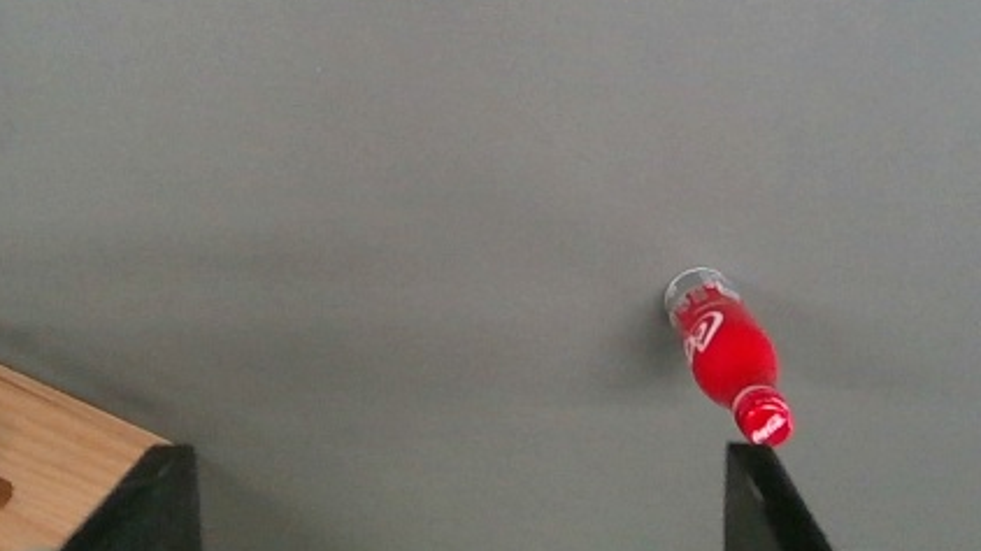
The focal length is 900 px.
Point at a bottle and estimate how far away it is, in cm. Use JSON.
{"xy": [726, 347], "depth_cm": 52.4}
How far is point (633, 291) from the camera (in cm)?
65.2
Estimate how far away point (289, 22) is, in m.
0.612
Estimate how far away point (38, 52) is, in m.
0.613
